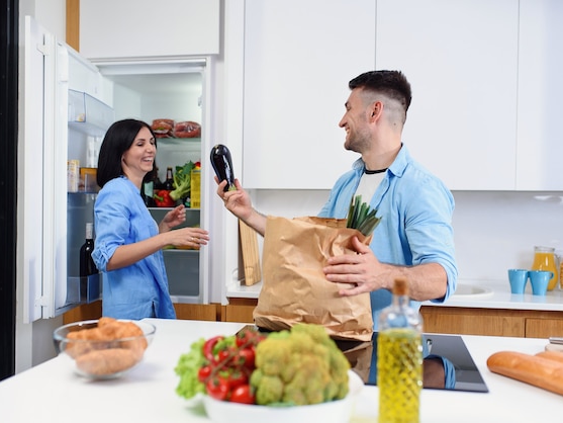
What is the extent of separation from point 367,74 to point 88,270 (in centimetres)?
152

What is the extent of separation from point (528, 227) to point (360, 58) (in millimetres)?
1208

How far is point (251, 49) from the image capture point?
8.74 feet

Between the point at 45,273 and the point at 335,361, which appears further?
the point at 45,273

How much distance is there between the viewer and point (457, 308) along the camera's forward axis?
2.35 metres

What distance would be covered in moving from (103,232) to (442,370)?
1.46 metres

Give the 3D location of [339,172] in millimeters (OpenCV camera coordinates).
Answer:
(268, -181, 2623)

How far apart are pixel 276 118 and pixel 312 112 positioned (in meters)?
0.17

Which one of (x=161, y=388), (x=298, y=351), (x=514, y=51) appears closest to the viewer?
(x=298, y=351)

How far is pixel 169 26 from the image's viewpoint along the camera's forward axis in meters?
2.63

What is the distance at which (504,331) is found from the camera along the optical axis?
232cm

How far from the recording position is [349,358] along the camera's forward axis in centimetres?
120

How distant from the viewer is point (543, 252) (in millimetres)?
2726

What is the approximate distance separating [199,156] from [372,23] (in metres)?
1.08

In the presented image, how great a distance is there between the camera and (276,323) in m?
1.30

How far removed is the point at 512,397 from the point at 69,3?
256 cm

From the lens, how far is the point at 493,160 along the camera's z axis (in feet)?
8.34

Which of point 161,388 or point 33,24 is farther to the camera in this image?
point 33,24

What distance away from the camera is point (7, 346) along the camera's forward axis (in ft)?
7.85

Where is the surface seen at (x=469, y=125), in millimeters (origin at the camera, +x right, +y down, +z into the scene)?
(851, -386, 2550)

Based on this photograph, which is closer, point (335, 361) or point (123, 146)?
point (335, 361)

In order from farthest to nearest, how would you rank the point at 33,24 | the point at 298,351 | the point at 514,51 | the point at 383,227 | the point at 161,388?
the point at 514,51
the point at 33,24
the point at 383,227
the point at 161,388
the point at 298,351

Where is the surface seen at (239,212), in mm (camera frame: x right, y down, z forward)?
(-139, 2, 1849)
